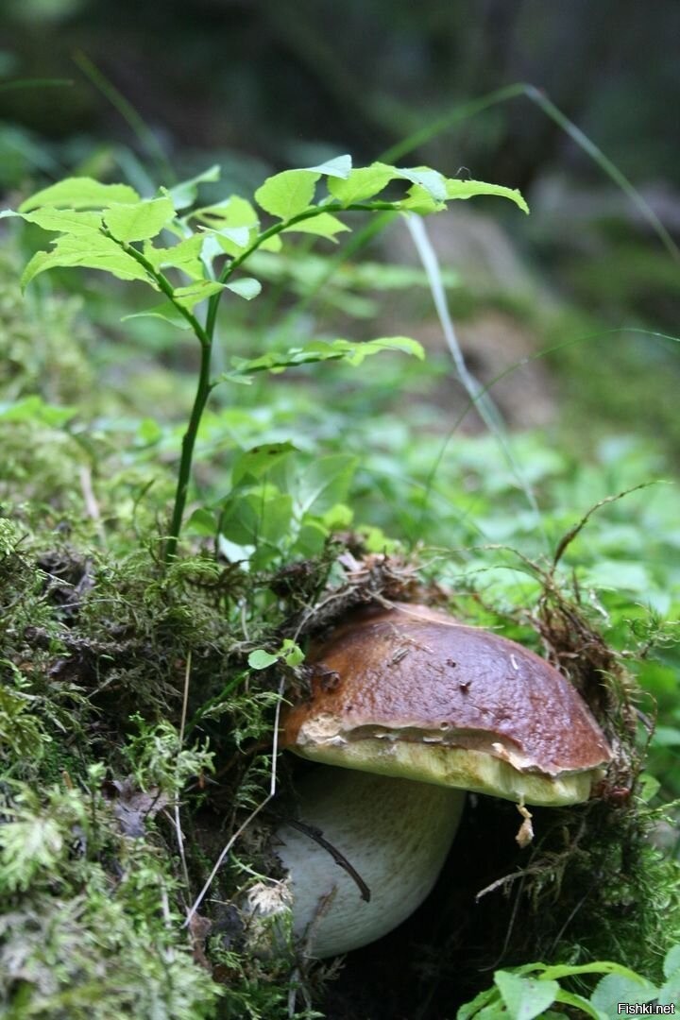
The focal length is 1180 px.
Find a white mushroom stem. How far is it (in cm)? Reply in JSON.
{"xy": [372, 848], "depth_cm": 37.8}
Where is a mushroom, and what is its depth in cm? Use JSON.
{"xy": [416, 763], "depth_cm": 33.3}
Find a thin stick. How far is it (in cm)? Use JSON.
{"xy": [248, 818], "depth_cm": 35.3}
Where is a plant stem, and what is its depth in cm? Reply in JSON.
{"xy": [188, 450], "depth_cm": 37.0}
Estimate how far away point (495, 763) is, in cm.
33.5
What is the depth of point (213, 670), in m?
0.38
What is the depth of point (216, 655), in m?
0.38
